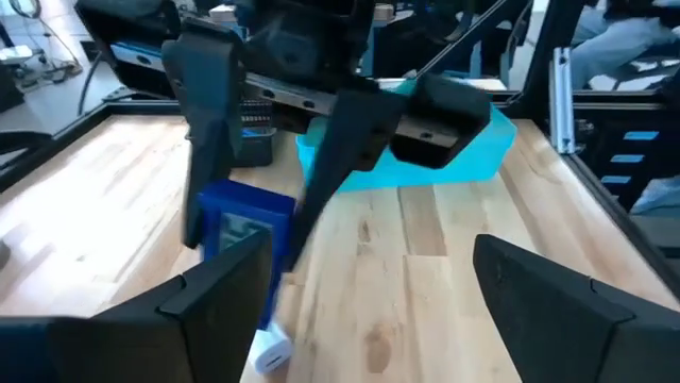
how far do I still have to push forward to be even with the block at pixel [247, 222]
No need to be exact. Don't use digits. Two centimetres.
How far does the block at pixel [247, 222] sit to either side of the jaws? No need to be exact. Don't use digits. Left five centimetres.
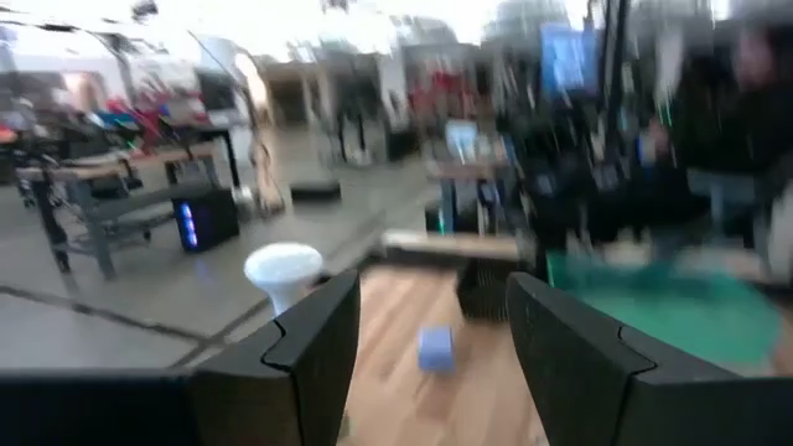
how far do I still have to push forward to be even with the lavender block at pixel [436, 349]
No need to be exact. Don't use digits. Thirty-four centimetres.
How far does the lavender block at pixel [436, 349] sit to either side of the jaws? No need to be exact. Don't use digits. Right four centimetres.
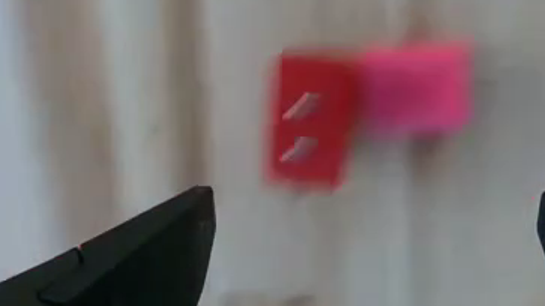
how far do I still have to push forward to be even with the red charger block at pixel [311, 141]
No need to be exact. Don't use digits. Five centimetres.
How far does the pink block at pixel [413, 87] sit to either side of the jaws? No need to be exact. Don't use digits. Right two centimetres.
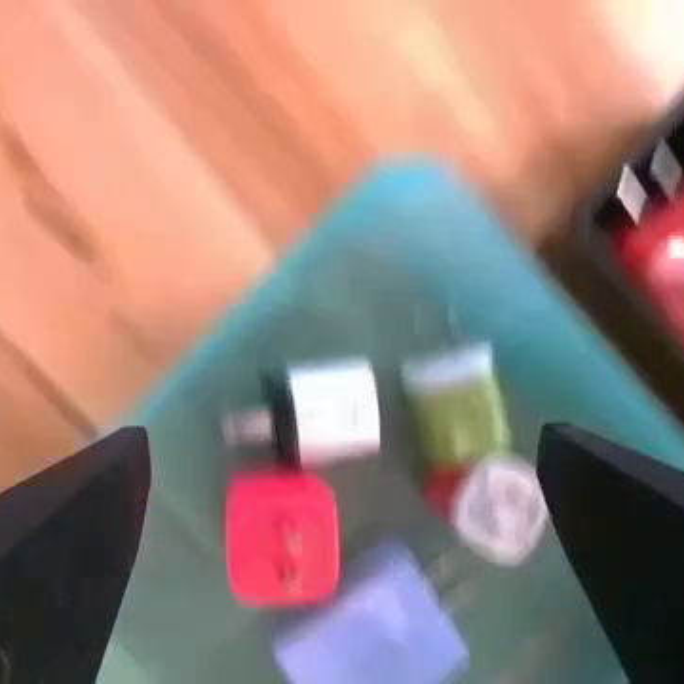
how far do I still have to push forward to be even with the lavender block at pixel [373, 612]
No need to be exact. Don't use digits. Six centimetres.
